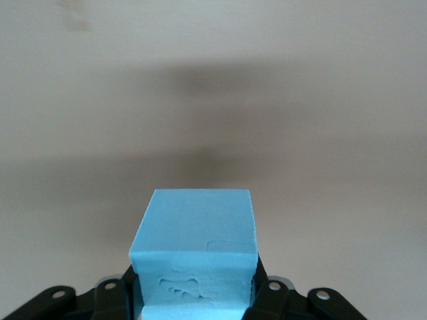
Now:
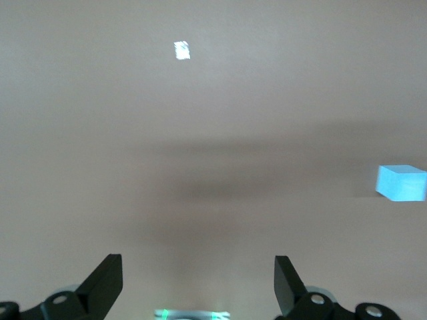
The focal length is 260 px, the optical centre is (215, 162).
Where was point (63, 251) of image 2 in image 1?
out of view
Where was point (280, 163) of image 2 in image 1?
[270, 210]
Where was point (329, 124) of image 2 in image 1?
[350, 151]
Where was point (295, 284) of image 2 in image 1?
on the gripper
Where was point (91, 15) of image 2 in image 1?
out of view
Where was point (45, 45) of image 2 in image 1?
out of view
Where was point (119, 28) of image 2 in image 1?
out of view
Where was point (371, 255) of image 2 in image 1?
[392, 307]
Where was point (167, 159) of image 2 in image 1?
[89, 216]
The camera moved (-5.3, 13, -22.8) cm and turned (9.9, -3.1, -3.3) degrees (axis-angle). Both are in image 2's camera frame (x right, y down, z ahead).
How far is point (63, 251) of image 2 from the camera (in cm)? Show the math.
In image 1: out of view, so can't triangulate
Estimated depth ≈ 64.7 cm
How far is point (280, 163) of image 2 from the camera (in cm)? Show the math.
In image 1: (270, 210)
Lens distortion: small
Corrected for the turn = (270, 210) rotated by (-9.9, 3.1, 3.3) degrees = (284, 263)
Parallax in y = 263 − 163 = 100 px
Pixels from centre = 263 − 162 = 101 px
Depth = (focal length × move down − pixels from centre × move ahead) ÷ parallax = (260 × 13 − 101 × (-22.8)) ÷ 100 = (3380 − (-2302.8)) ÷ 100 = 5682.8 ÷ 100 = 56.8 cm
